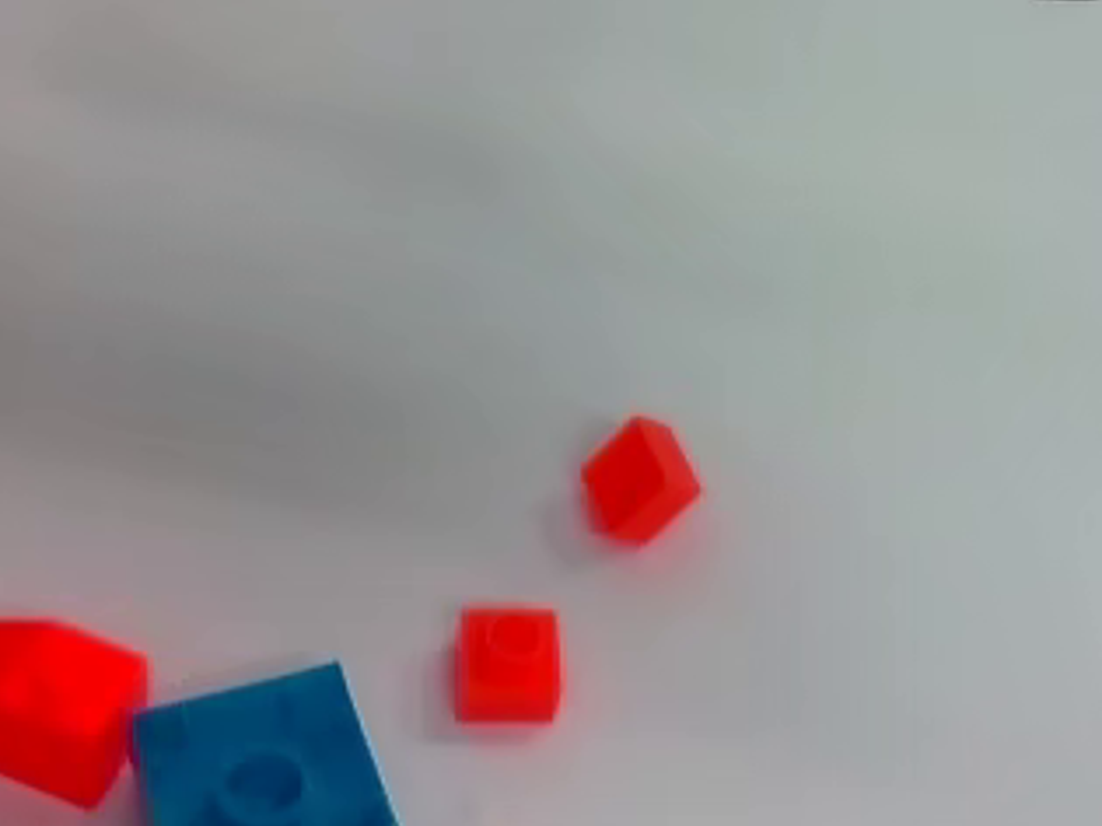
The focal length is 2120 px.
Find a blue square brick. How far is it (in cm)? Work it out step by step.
Position in the image: (264, 785)
Endpoints: (152, 824), (376, 769)
Size in pixels = √((376 − 152)² + (824 − 769)²) = 231 px
True size ≈ 3.2 cm
Distance from the camera = focal length × true size / size in pixels = 2120 × 3.2 / 231 = 29.4 cm
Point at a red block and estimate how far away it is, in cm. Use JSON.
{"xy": [29, 698], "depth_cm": 30.5}
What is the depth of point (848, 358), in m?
0.409
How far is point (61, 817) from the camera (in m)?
0.311
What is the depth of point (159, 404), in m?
0.368
